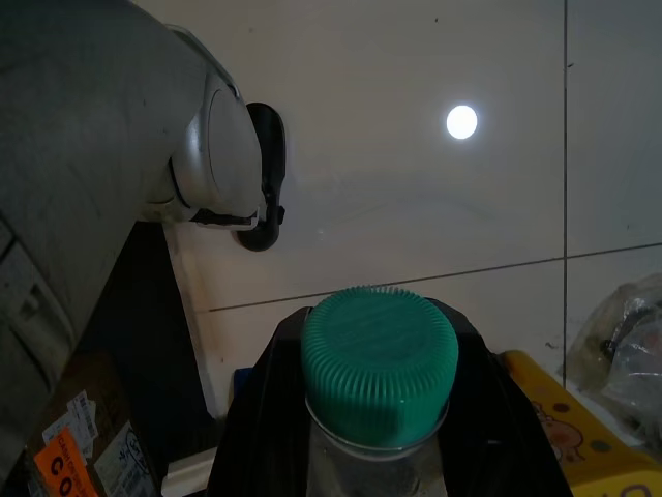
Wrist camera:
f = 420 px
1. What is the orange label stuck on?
The orange label is on a cardboard box at the lower left.
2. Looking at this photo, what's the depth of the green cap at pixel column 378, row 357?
6.6 cm
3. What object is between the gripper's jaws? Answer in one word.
Bottle
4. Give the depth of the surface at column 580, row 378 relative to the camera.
66.6 cm
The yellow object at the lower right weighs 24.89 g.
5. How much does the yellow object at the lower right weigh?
The yellow object weighs 24.89 g.
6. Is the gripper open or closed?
The gripper is partly open, with its jaws around an object.
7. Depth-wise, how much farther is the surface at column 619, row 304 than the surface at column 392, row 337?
57.0 cm
